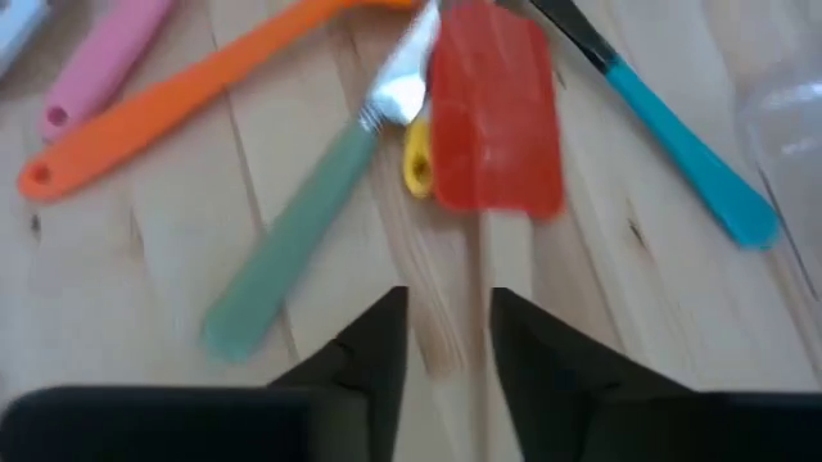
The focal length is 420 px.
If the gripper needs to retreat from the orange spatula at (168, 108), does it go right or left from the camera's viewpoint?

right

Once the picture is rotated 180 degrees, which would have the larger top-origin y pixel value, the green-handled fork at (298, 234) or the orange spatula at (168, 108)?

the orange spatula

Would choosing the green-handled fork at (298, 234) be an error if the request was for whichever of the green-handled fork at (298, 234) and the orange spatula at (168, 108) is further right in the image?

no

